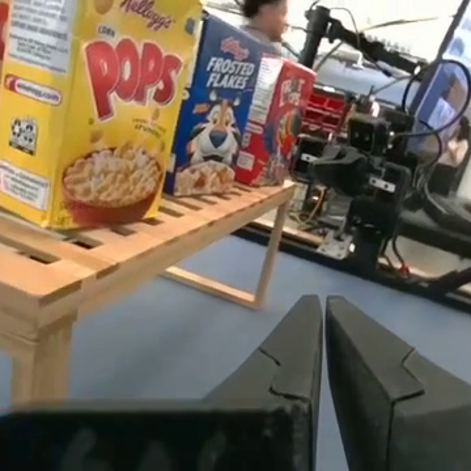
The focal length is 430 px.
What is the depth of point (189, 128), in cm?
28.3
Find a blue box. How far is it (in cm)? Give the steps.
Position in the image: (230, 51)
Edge pixels: (198, 194), (238, 29)
Span in the image = sqrt((238 - 198)^2 + (194 - 29)^2) = 170 px
True span ≈ 11.8 cm
Depth = focal length * true span / span in the image = 430 * 11.8 / 170 = 29.8 cm
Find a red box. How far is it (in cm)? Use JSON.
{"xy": [285, 77], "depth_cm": 38.8}
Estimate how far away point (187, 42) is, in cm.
21.5
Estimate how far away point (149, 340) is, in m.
0.42
